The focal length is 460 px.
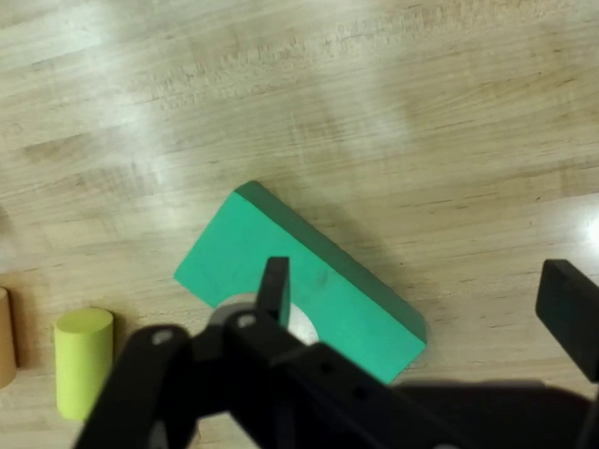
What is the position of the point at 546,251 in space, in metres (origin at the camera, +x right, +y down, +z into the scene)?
(0.158, 0.017, 0.282)

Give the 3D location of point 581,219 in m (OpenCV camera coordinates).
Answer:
(0.174, -0.003, 0.272)

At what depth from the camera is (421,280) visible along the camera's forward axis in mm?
307

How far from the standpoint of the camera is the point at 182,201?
1.098 feet

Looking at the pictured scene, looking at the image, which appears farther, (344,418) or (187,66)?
(187,66)

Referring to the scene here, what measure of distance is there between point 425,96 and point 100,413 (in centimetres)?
24.8

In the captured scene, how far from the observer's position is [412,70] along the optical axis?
273mm

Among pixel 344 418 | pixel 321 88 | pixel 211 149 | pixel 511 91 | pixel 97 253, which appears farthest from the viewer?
pixel 97 253

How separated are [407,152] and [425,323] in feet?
0.394

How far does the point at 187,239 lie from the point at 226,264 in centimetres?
5.9

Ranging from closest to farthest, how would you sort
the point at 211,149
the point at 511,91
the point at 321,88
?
the point at 511,91, the point at 321,88, the point at 211,149

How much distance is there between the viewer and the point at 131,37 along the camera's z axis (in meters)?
0.310

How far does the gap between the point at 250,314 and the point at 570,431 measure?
0.073m

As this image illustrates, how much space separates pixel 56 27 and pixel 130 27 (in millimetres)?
54

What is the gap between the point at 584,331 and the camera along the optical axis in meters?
0.127

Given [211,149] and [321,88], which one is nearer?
[321,88]

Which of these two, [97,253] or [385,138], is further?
[97,253]

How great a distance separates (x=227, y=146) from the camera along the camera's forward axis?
315mm

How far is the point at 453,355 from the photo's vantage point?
12.44 inches

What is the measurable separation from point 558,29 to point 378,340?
8.23 inches

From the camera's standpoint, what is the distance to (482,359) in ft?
1.023

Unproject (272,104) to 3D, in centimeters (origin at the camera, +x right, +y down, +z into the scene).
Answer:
(-1.7, -7.8, 29.9)

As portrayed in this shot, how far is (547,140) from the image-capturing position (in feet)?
0.868
